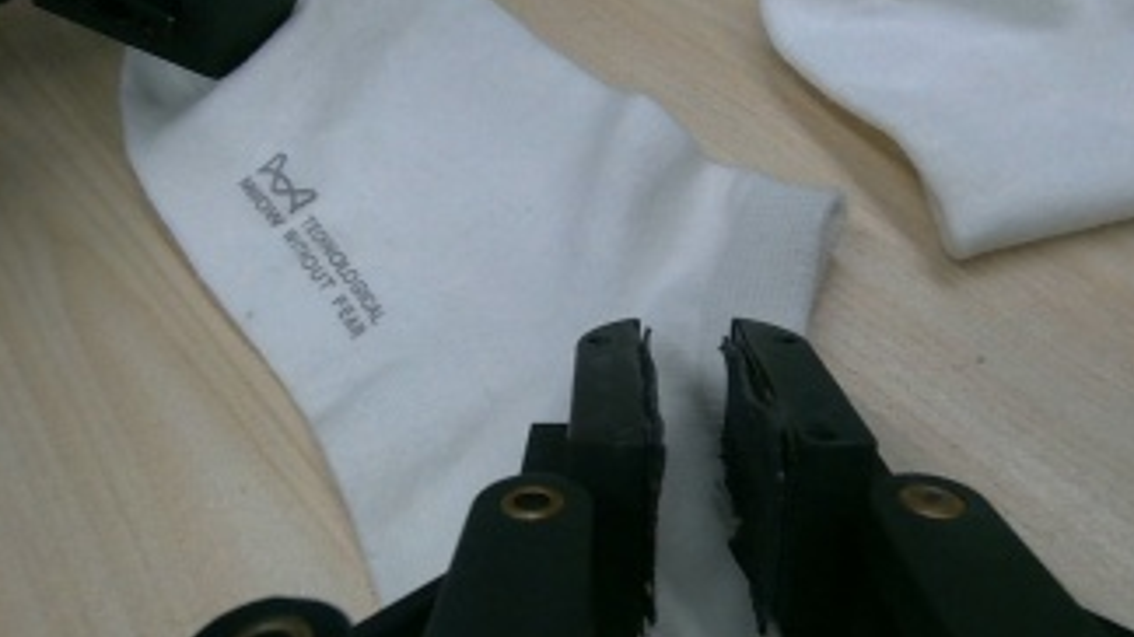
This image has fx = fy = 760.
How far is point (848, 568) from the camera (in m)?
0.072
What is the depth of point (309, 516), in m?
0.120
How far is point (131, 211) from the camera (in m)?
0.154
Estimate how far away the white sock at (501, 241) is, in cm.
13.9
